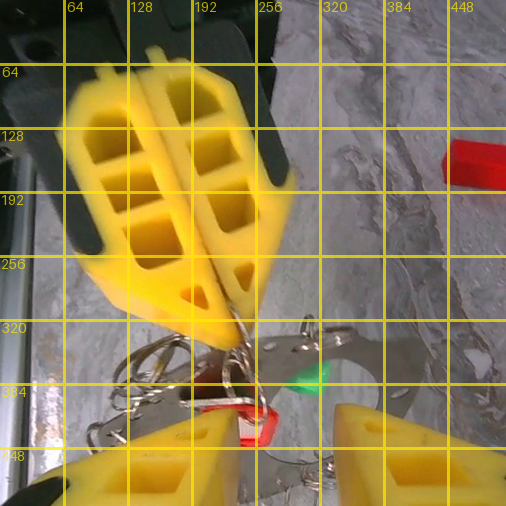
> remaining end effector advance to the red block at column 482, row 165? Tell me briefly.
12.4 inches.
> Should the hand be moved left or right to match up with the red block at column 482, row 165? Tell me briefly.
From what I can see, right.
